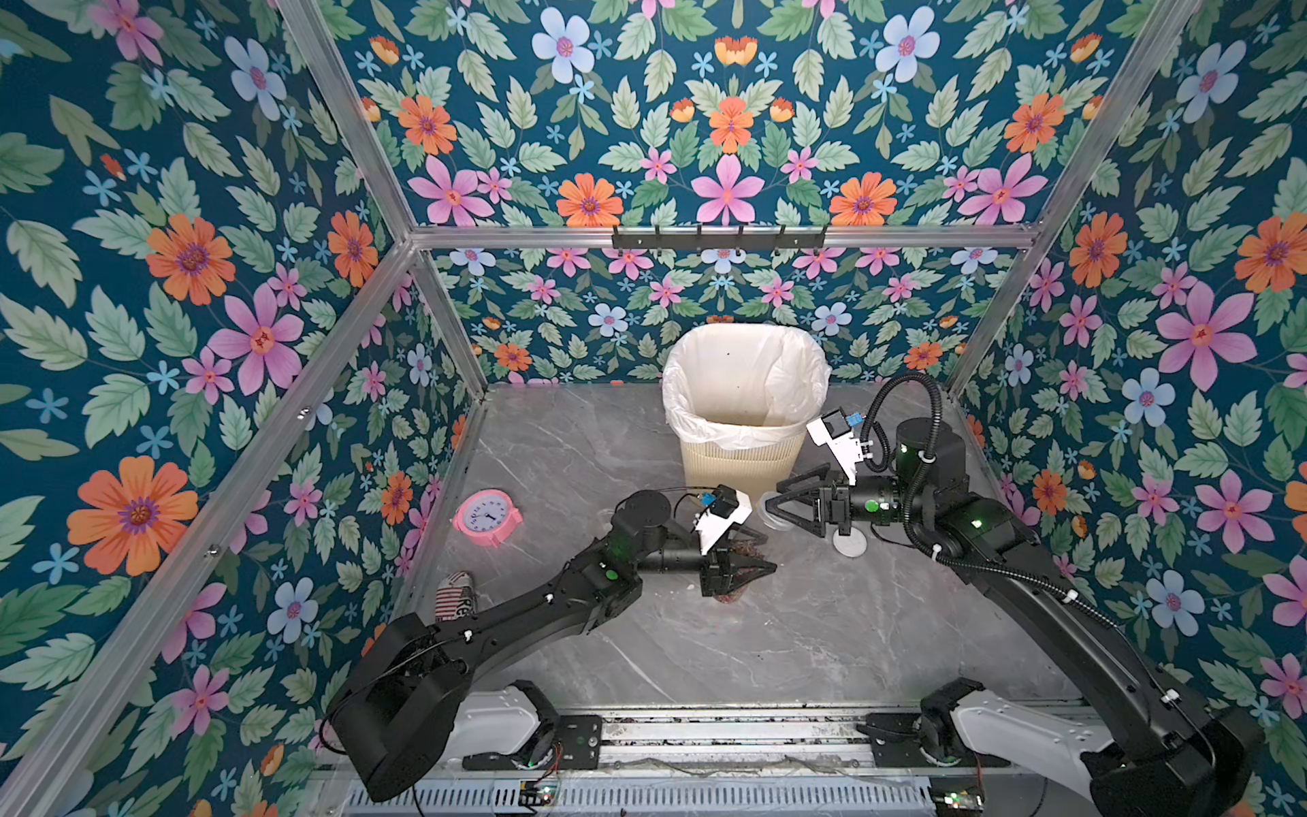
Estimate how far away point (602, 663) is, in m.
0.834
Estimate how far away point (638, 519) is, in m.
0.594
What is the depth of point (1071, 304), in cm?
89.7
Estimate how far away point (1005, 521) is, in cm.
51.7
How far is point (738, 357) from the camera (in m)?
0.939
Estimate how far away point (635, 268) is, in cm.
101.9
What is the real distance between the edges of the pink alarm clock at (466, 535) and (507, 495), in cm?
10.3
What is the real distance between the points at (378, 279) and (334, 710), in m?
0.695
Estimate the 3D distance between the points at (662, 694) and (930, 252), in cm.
95.7
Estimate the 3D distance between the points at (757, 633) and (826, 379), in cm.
45.0
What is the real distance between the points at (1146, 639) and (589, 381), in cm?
115.8
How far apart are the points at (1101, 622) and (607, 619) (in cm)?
50.4
